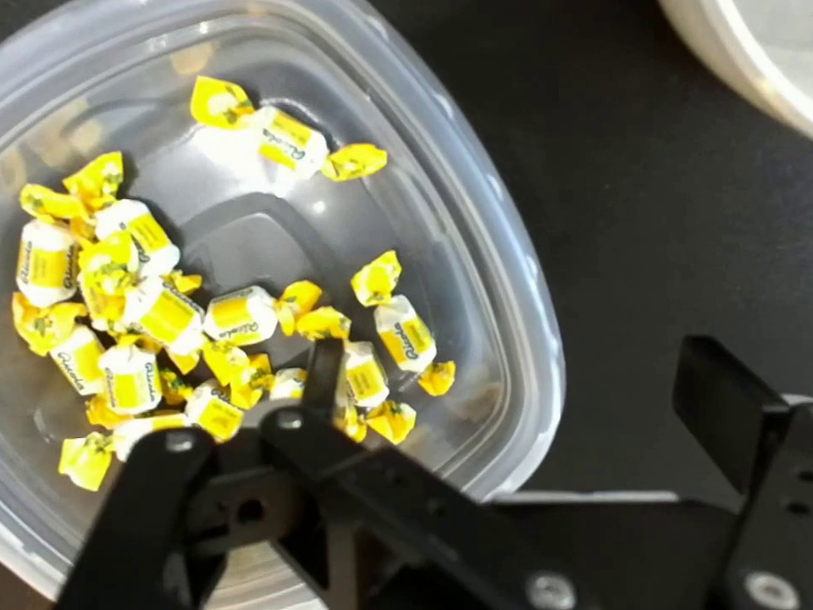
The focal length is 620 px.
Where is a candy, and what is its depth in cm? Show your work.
Position in the image: (47, 242)
Opposite edges: (44, 307), (49, 224)
Size in the image = sqrt((49 - 44)**2 + (307 - 224)**2) = 83 px
Physical size ~ 2.8 cm
Depth = focal length * physical size / size in the image = 620 * 2.8 / 83 = 20.9 cm
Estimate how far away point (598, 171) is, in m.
0.228
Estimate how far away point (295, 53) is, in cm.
19.0
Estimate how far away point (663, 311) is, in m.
0.243
